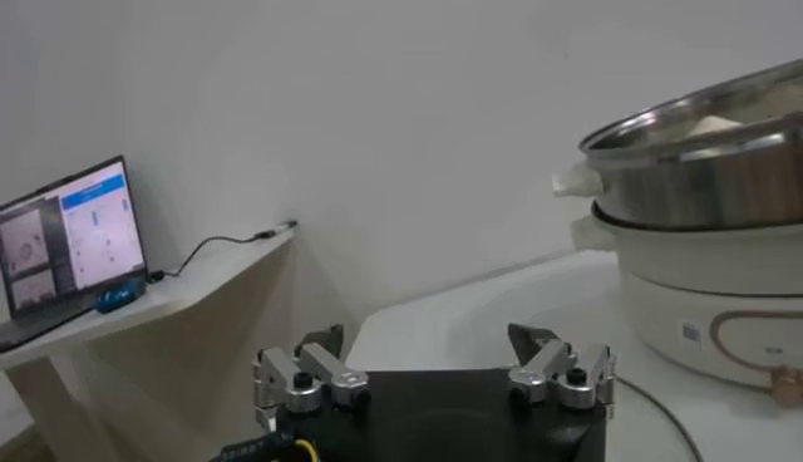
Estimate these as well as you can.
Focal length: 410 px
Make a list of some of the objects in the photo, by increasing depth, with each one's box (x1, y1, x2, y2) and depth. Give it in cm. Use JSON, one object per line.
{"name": "white electric cooker", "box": [553, 60, 803, 406], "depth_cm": 30.0}
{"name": "stainless steel steamer pot", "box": [580, 60, 803, 231], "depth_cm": 32.2}
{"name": "laptop", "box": [0, 157, 147, 353], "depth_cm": 81.5}

